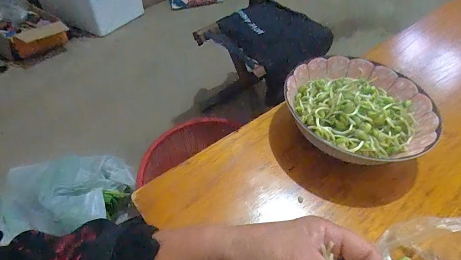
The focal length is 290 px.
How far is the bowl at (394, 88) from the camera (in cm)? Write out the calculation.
Edge pixels: (283, 91), (440, 134)
True size ≈ 20.1 cm
Size in the image = √((440 − 283)² + (134 − 91)²) = 163 px
Depth = focal length × true size / size in the image = 290 × 20.1 / 163 = 35.8 cm
